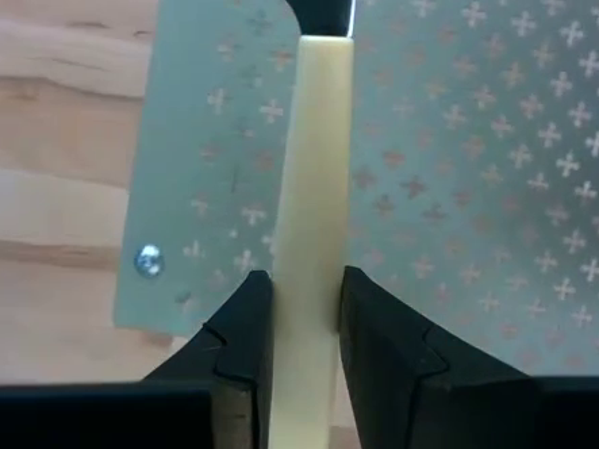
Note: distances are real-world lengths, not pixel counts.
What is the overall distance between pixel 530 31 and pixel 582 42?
1.6cm

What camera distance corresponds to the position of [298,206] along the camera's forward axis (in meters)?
0.104

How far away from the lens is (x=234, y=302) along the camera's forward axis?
0.087m

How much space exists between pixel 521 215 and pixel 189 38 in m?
0.117

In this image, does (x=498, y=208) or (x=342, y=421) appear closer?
(x=498, y=208)

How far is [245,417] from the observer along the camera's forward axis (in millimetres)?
60

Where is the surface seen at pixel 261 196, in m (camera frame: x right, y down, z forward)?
(-0.012, -0.009, 0.137)

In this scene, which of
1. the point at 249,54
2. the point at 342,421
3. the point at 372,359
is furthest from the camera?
the point at 342,421

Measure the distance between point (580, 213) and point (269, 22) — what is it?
114 millimetres

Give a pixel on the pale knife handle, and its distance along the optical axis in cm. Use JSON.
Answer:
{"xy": [313, 210], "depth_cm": 10.4}

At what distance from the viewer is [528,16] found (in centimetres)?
13.7

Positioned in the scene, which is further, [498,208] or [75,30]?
[75,30]

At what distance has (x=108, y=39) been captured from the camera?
25.5cm

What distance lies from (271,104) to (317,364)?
0.077m

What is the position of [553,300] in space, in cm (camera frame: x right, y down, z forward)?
(8.2, 2.5, 14.7)

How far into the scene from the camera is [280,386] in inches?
4.20

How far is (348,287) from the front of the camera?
95 mm

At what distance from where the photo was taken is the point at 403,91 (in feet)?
0.449

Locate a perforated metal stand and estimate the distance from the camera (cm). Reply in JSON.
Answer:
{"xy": [491, 181], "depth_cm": 14.1}
